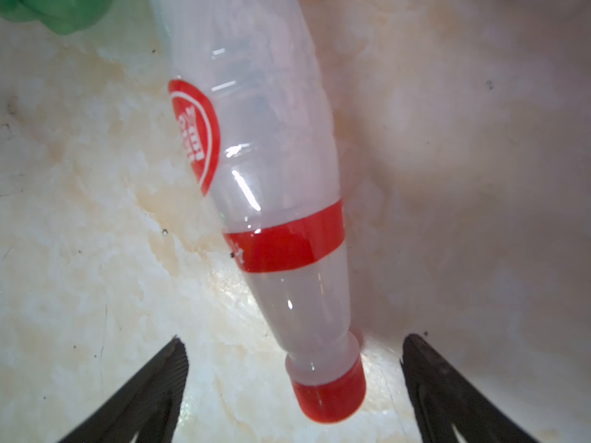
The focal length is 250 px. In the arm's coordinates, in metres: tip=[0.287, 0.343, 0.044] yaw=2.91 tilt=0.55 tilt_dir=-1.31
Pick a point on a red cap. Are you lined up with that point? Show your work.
Red cap: pixel (330, 402)
Where the gripper would land: (290, 350)
Offset right in the picture ≈ 0.015 m
Offset up in the picture ≈ -0.018 m
Picture right, in the arm's axes = (cos(yaw), sin(yaw)) = (cos(2.91), sin(2.91)) = (-0.973, 0.230)
Picture up, in the arm's axes = (-sin(yaw), cos(yaw)) = (-0.230, -0.973)
Move = offset right * picture right + offset up * picture up = 0.015 * (-0.973, 0.230) + (-0.018) * (-0.230, -0.973) = (-0.010, 0.021) m
Target = tip + move = (0.287, 0.343) + (-0.010, 0.021) = (0.277, 0.364) m
Distance to move = sqrt((-0.010)^2 + 0.021^2) = 0.023 m
Lined up (within 0.02 m)? 0.023 >= 0.02, so no
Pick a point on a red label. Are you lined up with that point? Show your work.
Red label: pixel (194, 112)
Where the gripper would land: (290, 350)
Offset right in the picture ≈ -0.022 m
Offset up in the picture ≈ 0.076 m
Picture right, in the arm's axes = (cos(yaw), sin(yaw)) = (cos(2.91), sin(2.91)) = (-0.973, 0.230)
Picture up, in the arm's axes = (-sin(yaw), cos(yaw)) = (-0.230, -0.973)
Move = offset right * picture right + offset up * picture up = -0.022 * (-0.973, 0.230) + 0.076 * (-0.230, -0.973) = (0.004, -0.079) m
Target = tip + move = (0.287, 0.343) + (0.004, -0.079) = (0.291, 0.264) m
Distance to move = sqrt(0.004^2 + (-0.079)^2) = 0.079 m
Lined up (within 0.02 m)? 0.079 >= 0.02, so no
